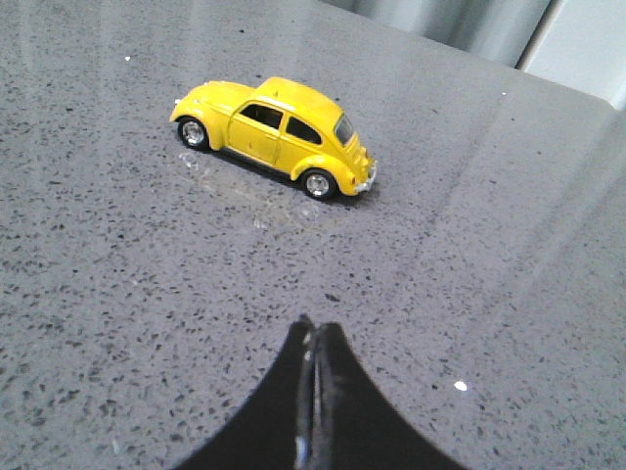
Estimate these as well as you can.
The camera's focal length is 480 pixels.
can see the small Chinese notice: no
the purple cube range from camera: no purple cube in this image
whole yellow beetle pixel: (275, 135)
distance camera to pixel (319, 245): 22.0 centimeters
